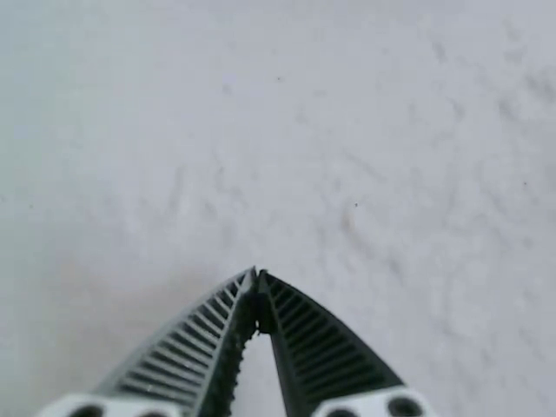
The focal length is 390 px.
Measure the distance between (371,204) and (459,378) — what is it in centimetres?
7.5

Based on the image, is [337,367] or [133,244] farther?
[133,244]

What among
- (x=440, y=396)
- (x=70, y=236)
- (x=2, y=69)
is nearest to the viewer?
(x=440, y=396)

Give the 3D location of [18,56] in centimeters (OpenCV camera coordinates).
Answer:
(-17.8, -10.6, 26.9)

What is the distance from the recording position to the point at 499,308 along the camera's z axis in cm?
14.8

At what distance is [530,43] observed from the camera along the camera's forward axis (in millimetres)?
191

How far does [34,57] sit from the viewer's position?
26.5 centimetres

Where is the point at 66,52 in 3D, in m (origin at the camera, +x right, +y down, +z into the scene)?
(-0.140, -0.105, 0.260)

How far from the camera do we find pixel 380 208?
0.17 m

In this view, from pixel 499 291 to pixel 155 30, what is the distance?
0.792 ft

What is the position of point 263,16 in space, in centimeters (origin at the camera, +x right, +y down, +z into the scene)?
(-0.8, -11.8, 23.9)

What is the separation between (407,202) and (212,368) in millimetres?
117

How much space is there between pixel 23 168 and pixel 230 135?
0.403 feet

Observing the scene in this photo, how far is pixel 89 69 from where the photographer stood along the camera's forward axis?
24.9 centimetres

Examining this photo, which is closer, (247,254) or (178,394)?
(178,394)

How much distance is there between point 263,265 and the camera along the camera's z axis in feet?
0.57

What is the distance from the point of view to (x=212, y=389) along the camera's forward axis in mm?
83

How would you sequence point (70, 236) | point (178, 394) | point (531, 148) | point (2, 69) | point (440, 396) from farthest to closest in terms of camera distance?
point (2, 69)
point (70, 236)
point (531, 148)
point (440, 396)
point (178, 394)

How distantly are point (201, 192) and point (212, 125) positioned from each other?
40 mm

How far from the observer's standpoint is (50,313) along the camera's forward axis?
186 mm

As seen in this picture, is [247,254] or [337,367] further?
[247,254]

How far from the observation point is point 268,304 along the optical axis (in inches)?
4.41
